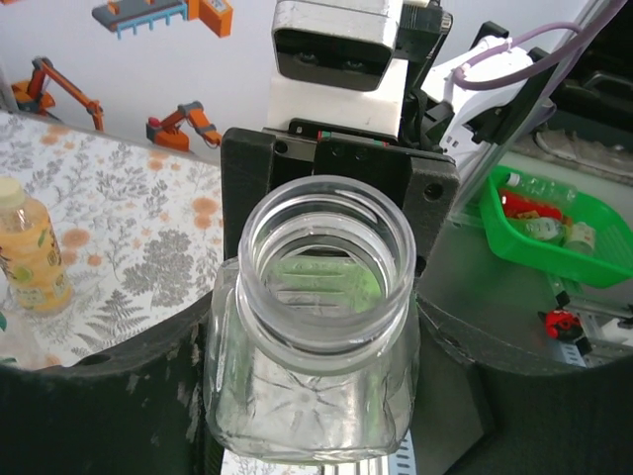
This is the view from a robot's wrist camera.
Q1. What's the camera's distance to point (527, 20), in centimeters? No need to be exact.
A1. 65

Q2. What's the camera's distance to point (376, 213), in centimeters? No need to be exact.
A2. 11

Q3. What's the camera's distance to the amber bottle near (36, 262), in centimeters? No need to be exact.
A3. 45

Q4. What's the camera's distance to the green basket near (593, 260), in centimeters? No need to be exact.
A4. 79

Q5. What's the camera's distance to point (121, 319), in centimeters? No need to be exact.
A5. 55

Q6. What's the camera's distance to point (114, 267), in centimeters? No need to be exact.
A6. 60

